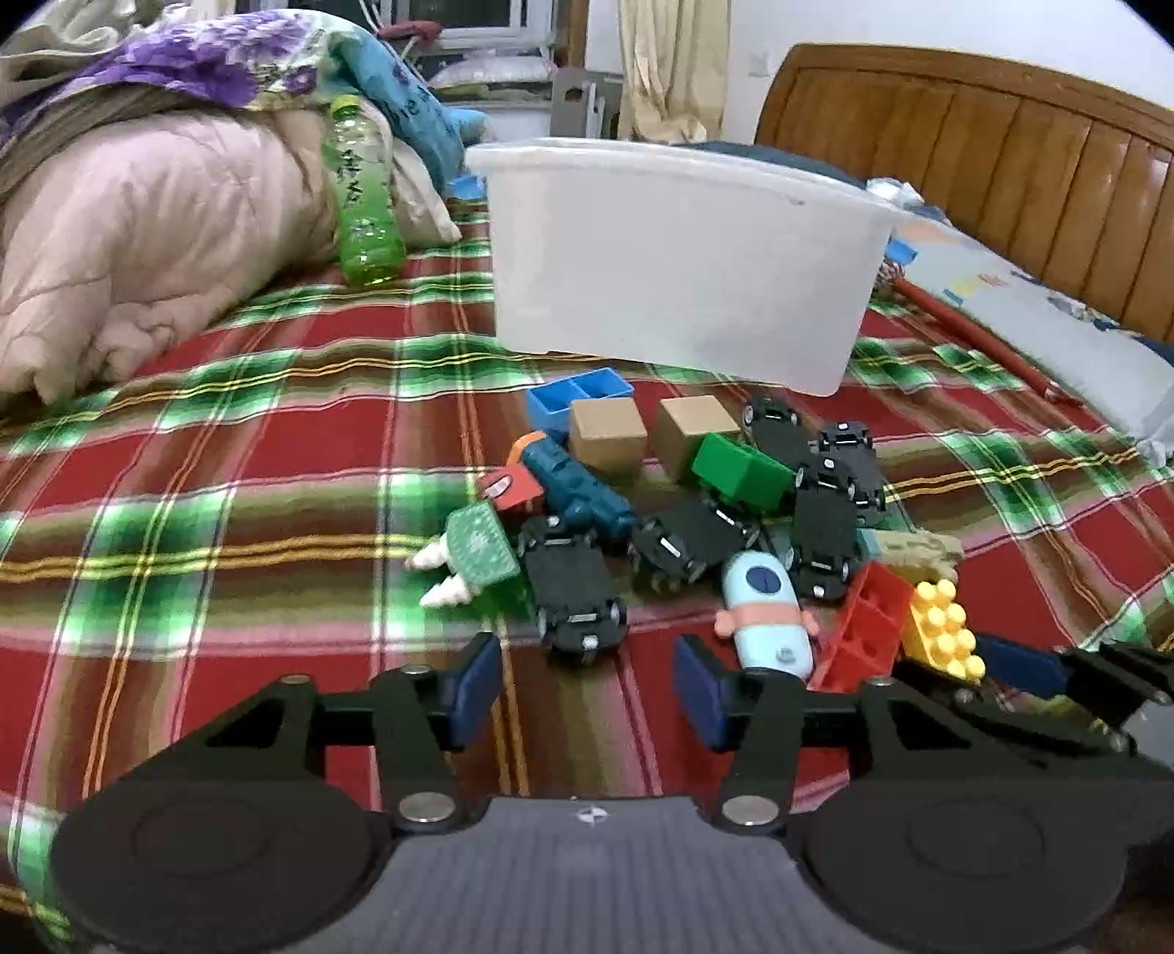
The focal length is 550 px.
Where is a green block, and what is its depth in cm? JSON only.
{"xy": [739, 472], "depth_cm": 21.4}
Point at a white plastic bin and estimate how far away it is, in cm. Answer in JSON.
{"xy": [625, 249], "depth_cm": 28.8}
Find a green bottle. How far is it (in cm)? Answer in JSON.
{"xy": [373, 253], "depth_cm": 42.7}
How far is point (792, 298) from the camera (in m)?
0.291
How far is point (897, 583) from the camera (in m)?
0.190
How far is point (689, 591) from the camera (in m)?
0.208
